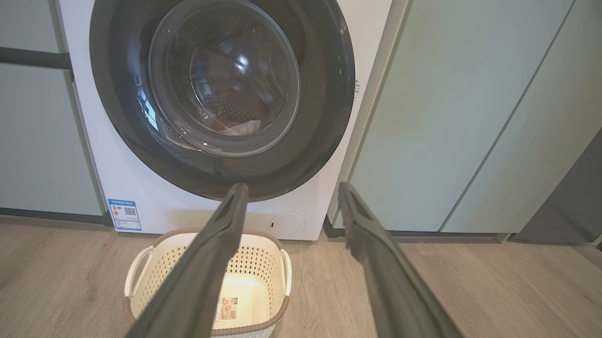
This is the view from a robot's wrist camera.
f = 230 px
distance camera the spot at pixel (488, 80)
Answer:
Looks like 56.2 cm.
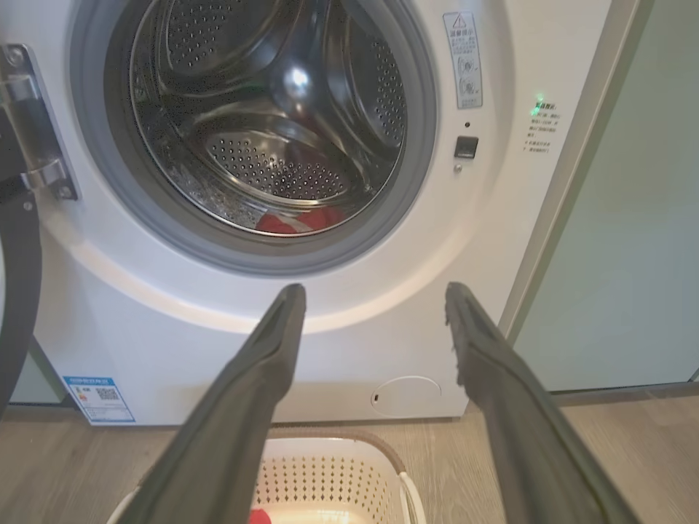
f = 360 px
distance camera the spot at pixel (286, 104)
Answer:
Looks like 35.8 cm.
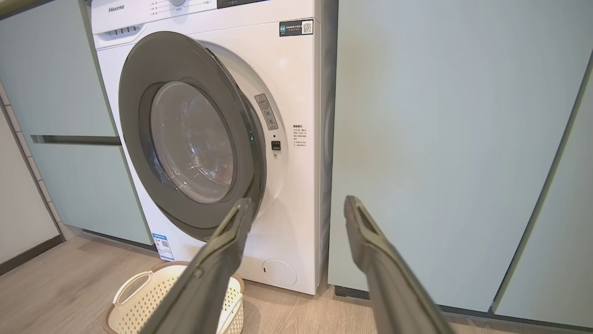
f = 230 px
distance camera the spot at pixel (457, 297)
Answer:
Looks like 55.5 cm.
